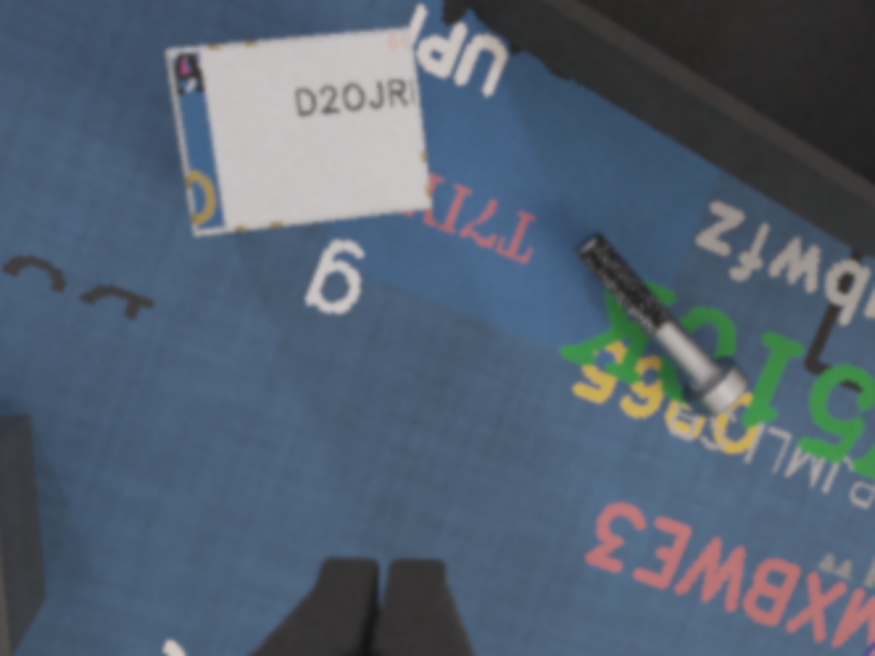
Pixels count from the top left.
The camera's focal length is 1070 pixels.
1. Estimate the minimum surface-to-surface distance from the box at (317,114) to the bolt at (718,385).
4 cm.
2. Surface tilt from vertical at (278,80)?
90°.
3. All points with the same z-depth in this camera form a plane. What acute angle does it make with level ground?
11°.
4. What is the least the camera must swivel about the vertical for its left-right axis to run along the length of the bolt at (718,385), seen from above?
47°.
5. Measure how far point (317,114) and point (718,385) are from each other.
12 cm.
